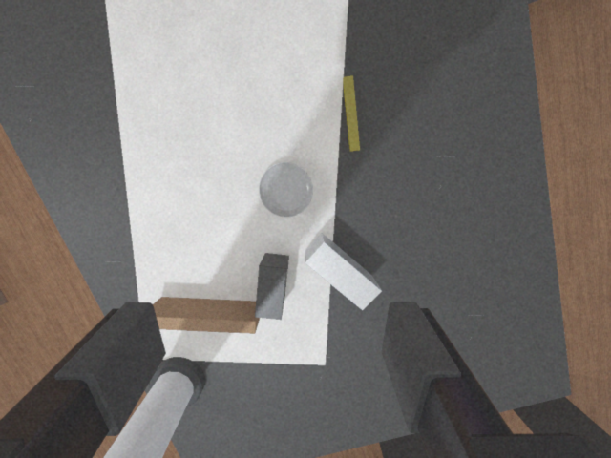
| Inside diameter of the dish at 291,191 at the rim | 0.077 m |
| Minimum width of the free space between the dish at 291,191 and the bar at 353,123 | 0.069 m |
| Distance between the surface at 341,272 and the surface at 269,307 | 0.113 m |
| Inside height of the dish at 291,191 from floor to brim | 0.010 m |
